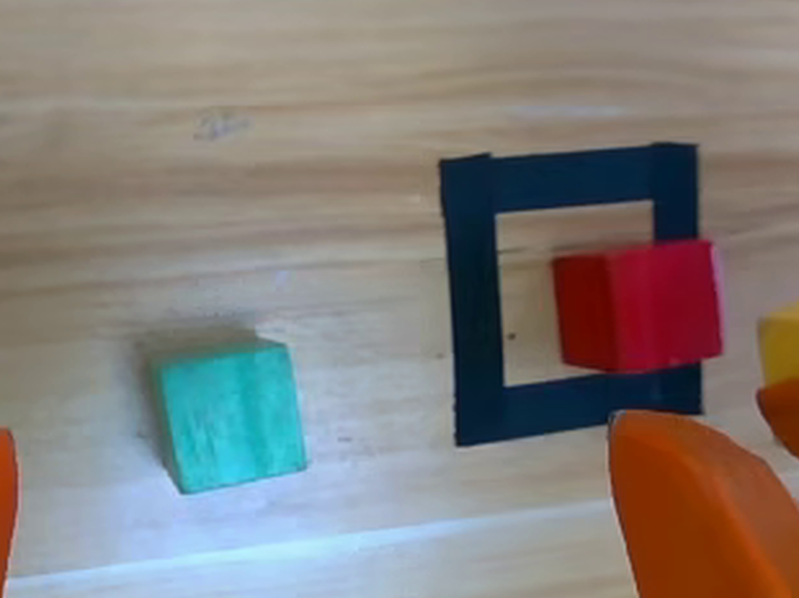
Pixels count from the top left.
1. Edge to edge, how wide is the green cube? Tell me briefly.
For the green cube, the width is 41 mm.
2. What is the distance between the camera and the green cube? Tell me briefly.
The camera is separated from the green cube by 312 mm.
